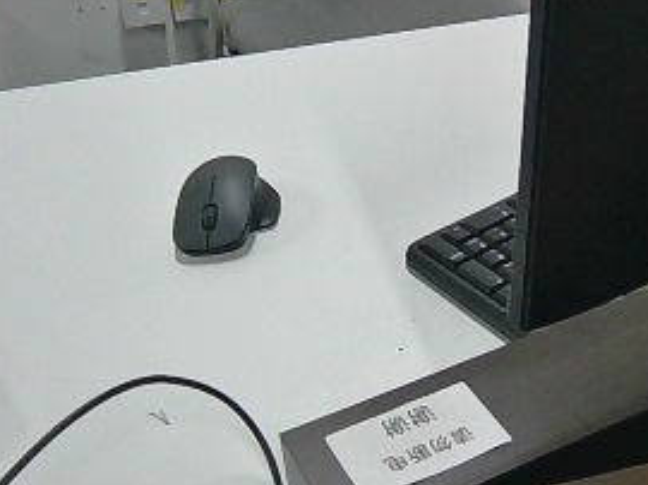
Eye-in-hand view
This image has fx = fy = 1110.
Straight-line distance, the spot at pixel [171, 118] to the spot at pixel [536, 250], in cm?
57.4

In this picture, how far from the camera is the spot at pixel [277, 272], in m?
0.785

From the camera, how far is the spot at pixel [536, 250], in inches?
18.4

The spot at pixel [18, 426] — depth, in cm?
68.8

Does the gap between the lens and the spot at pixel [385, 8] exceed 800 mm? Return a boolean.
true

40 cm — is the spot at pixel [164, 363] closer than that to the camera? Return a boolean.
false

